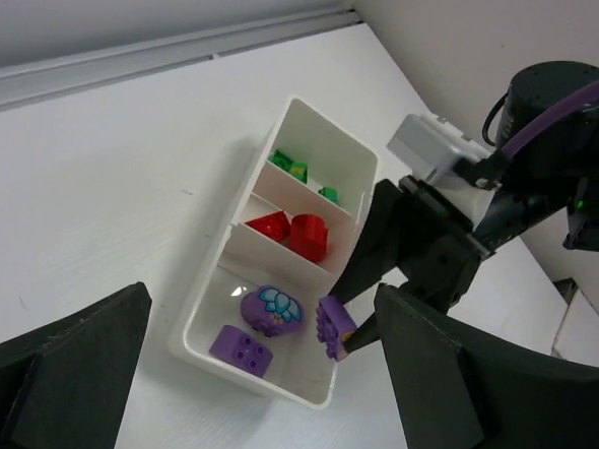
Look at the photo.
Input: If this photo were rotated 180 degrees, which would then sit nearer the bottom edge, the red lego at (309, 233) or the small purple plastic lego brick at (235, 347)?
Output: The red lego
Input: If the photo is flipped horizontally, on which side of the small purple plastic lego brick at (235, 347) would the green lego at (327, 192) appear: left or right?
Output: Left
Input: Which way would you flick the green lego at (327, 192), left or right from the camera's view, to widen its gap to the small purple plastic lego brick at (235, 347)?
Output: Right
